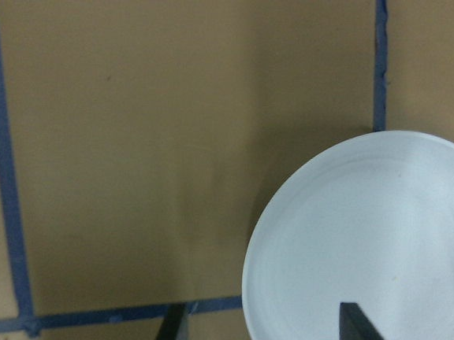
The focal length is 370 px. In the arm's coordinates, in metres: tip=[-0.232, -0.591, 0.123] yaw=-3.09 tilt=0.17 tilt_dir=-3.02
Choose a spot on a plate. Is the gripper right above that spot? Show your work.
Plate: at (373, 226)
Where the gripper would land: (222, 247)
Error right in the image ≈ 0.121 m
Error up in the image ≈ 0.013 m
Image right, in the arm's axes = (cos(yaw), sin(yaw)) = (cos(-3.09), sin(-3.09)) = (-0.999, -0.052)
Image up, in the arm's axes = (-sin(yaw), cos(yaw)) = (0.052, -0.999)
Move = error right · image right + error up · image up = 0.121 · (-0.999, -0.052) + 0.013 · (0.052, -0.999) = (-0.120, -0.019) m
Goal = tip + move = (-0.232, -0.591) + (-0.120, -0.019) = (-0.352, -0.610) m
Distance to move = √((-0.120)² + (-0.019)²) = 0.121 m
Lined up (within 0.02 m)? 0.121 ≥ 0.02, so no
